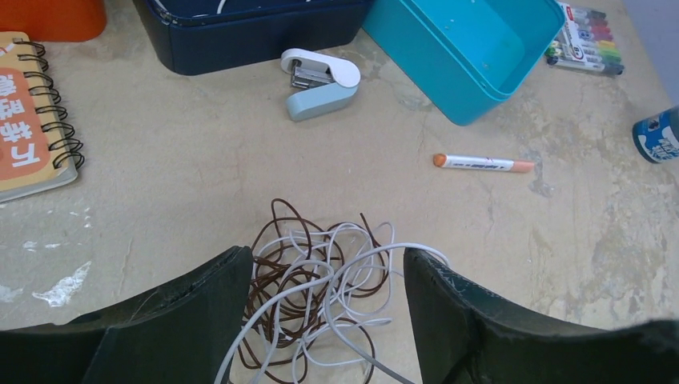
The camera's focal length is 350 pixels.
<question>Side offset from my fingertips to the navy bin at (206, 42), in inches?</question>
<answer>Probably 3.5 in left.</answer>
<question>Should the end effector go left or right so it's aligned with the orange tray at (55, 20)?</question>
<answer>I'm going with left.</answer>
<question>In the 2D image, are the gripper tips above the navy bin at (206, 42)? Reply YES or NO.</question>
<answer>NO.</answer>
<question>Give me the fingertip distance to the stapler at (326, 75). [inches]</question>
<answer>Close to 7.5 in.</answer>
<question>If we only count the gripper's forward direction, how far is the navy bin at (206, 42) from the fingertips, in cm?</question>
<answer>Something like 15.9 cm.</answer>
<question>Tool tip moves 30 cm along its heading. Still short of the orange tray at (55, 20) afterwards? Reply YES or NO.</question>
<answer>NO</answer>
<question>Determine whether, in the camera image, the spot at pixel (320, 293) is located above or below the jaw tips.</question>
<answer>The spot at pixel (320, 293) appears below the jaw tips in the camera image.</answer>
